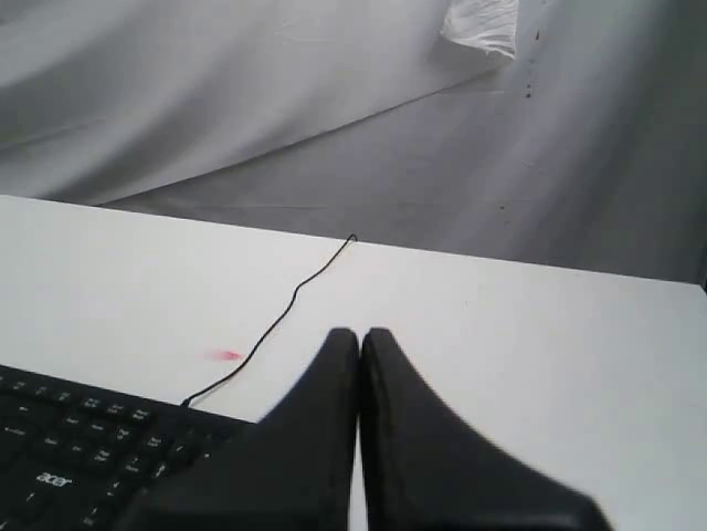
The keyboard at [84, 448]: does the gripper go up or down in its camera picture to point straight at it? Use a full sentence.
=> To point straight at the keyboard at [84, 448], the robot's hand shifts in its camera picture down.
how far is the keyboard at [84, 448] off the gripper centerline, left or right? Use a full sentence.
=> With respect to the gripper tips, the lateral displacement of the keyboard at [84, 448] is 16.9 cm left.
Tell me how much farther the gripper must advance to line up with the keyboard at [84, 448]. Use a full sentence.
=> Projected onto the approach axis, the distance from the fingertips to the keyboard at [84, 448] comes to 18.0 cm.
